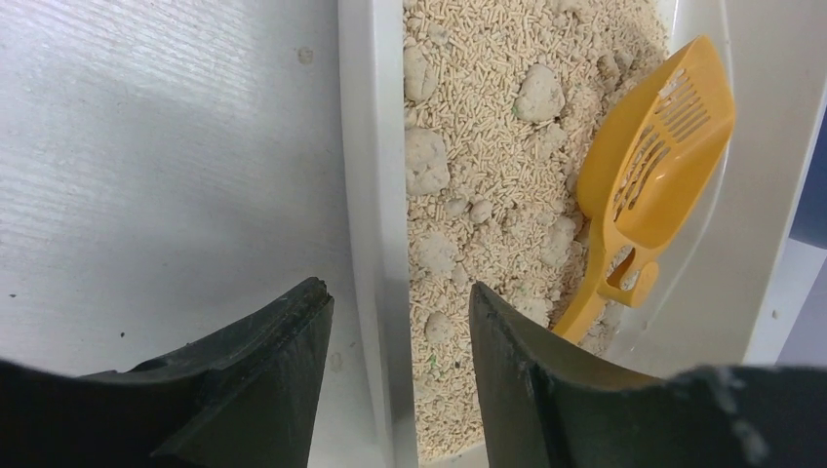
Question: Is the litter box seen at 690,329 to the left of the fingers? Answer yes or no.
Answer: No.

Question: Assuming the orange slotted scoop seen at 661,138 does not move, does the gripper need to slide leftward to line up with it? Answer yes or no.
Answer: No.

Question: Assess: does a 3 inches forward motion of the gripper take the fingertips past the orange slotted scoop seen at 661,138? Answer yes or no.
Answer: No.

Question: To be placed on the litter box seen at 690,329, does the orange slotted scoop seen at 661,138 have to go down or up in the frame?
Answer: Down.

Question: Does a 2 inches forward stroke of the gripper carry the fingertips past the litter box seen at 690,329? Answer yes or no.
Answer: No.

